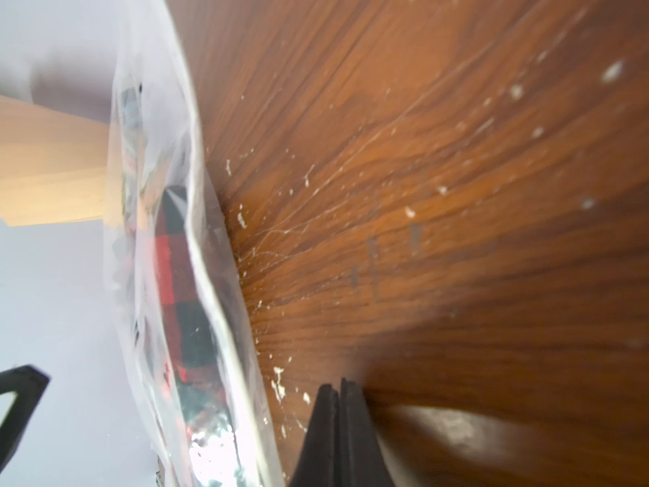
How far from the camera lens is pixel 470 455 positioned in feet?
0.222

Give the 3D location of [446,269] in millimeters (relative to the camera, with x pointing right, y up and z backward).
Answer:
(29, -6, -66)

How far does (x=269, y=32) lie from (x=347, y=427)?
0.134 m

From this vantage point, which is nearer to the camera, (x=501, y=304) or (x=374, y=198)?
(x=501, y=304)

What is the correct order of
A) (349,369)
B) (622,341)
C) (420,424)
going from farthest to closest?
(349,369) → (420,424) → (622,341)

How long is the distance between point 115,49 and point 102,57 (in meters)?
0.027

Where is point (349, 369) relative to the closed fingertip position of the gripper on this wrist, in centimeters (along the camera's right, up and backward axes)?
(0.7, 0.9, -0.4)

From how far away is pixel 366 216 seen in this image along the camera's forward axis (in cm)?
8.3

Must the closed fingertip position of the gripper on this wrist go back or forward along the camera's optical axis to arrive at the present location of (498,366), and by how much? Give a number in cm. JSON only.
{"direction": "back", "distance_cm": 3.4}

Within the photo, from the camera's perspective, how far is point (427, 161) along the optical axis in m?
0.067

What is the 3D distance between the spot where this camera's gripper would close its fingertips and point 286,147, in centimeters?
9.1

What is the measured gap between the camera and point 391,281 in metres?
0.079

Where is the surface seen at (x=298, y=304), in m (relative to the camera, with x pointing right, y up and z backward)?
(-0.011, -0.025, -0.120)

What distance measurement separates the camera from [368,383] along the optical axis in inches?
3.60

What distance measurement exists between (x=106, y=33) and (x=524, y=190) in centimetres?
55.8

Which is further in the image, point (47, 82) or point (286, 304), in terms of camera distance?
point (47, 82)

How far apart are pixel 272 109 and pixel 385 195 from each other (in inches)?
2.69

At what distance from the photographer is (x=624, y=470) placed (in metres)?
0.047

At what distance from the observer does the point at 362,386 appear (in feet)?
0.309

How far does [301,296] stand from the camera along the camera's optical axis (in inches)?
4.63

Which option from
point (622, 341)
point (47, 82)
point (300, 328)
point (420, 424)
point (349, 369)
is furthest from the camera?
point (47, 82)

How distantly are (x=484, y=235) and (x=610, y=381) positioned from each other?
0.097 ft

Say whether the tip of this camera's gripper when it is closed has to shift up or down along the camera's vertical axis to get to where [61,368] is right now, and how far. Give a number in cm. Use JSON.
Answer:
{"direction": "down", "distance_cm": 18.0}

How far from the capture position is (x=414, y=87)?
2.63 inches

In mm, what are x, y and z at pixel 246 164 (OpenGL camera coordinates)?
(-41, 39, -142)

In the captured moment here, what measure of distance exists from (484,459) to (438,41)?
0.090 m
